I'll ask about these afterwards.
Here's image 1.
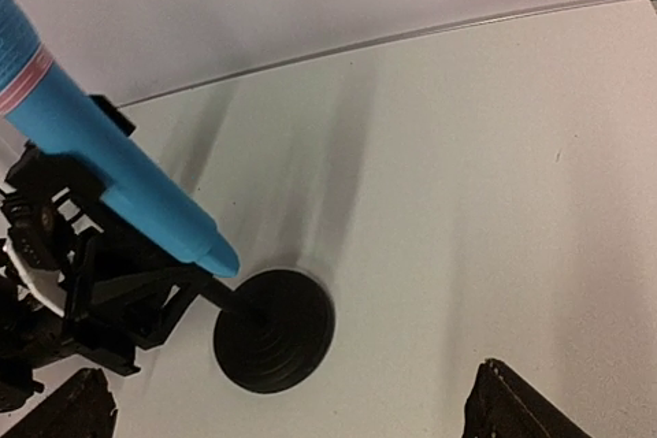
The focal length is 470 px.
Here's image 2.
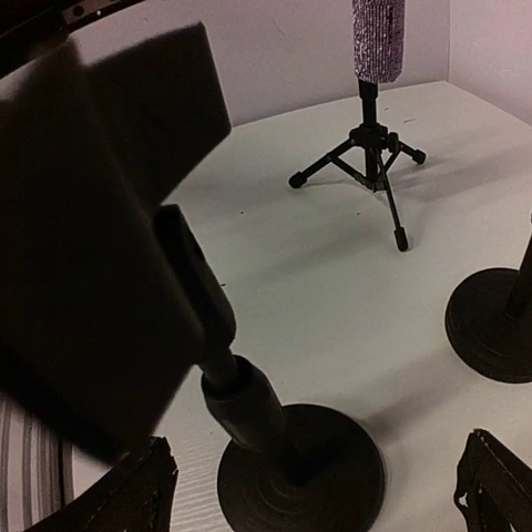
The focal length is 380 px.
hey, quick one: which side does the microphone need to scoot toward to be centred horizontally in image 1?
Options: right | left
right
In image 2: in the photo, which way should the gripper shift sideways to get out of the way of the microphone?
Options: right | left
left
